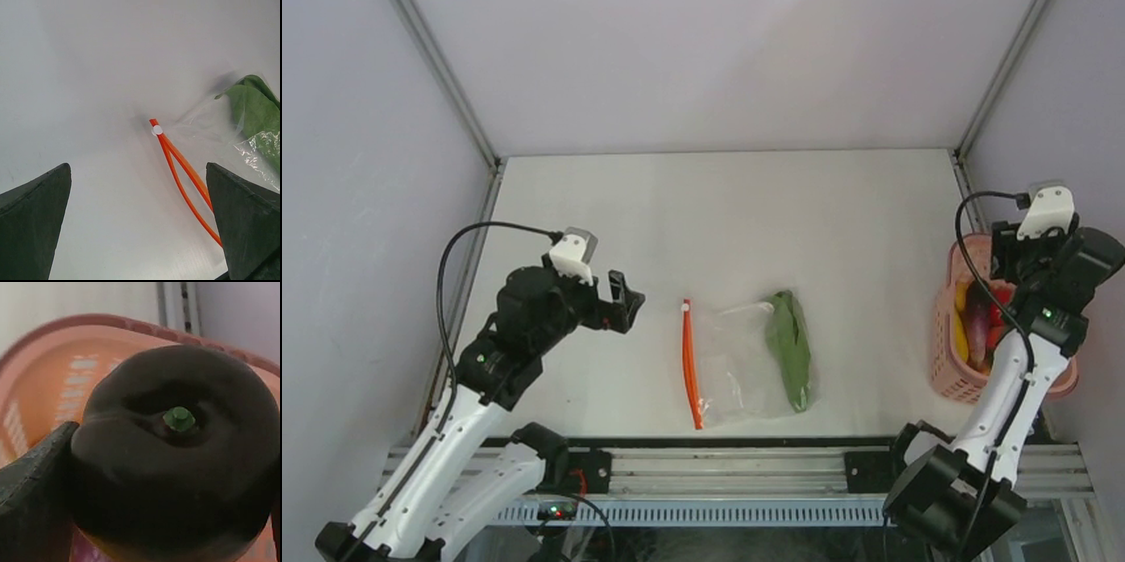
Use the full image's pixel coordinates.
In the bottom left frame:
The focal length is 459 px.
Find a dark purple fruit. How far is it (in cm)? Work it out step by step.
Location: (177, 448)
Endpoints: (71, 444), (276, 476)
Apparent span = sqrt((276 - 71)**2 + (476 - 444)**2) = 207 px
Actual span ~ 5.3 cm
Distance from the camera = focal length * actual span / apparent span = 459 * 5.3 / 207 = 11.8 cm
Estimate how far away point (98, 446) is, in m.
0.113
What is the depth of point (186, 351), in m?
0.128
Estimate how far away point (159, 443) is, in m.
0.113
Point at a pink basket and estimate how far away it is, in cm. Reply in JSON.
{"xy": [25, 397], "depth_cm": 25.4}
